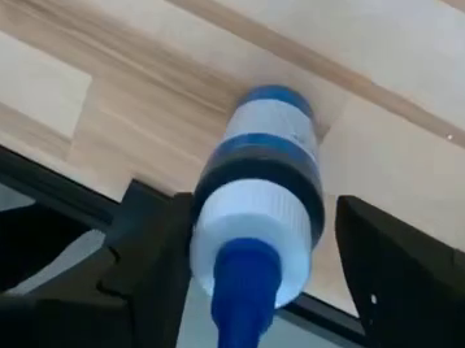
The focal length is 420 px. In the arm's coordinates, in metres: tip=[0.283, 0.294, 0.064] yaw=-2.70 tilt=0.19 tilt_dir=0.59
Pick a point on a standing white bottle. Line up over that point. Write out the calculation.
Standing white bottle: at (259, 209)
Where the gripper would land: (267, 211)
Error right in the picture ≈ -0.002 m
Error up in the picture ≈ 0.008 m
Picture right, in the arm's axes = (cos(yaw), sin(yaw)) = (cos(-2.70), sin(-2.70)) = (-0.904, -0.427)
Picture up, in the arm's axes = (-sin(yaw), cos(yaw)) = (0.427, -0.904)
Move = error right × picture right + error up × picture up = -0.002 × (-0.904, -0.427) + 0.008 × (0.427, -0.904) = (0.005, -0.006) m
Target = tip + move = (0.283, 0.294) + (0.005, -0.006) = (0.288, 0.288) m
Length of the move = √(0.005² + (-0.006)²) = 0.008 m
Lined up before moving (within 0.02 m)? 0.008 < 0.02, so yes
